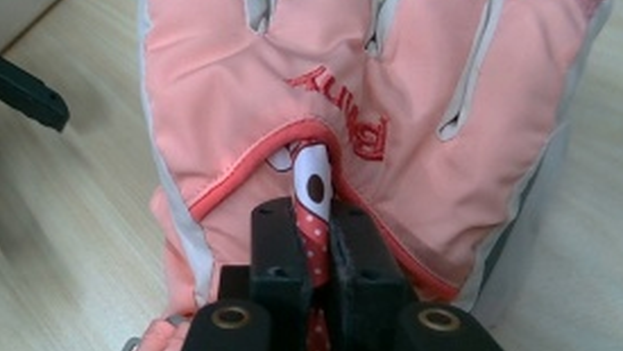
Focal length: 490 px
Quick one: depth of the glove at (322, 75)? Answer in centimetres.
about 10.6 cm
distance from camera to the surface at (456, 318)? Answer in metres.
about 0.072 m
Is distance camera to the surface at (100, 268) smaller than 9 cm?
no
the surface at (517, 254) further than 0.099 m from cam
yes
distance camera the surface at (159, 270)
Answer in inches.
about 8.2 in
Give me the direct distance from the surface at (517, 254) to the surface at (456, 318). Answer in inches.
about 4.8 in
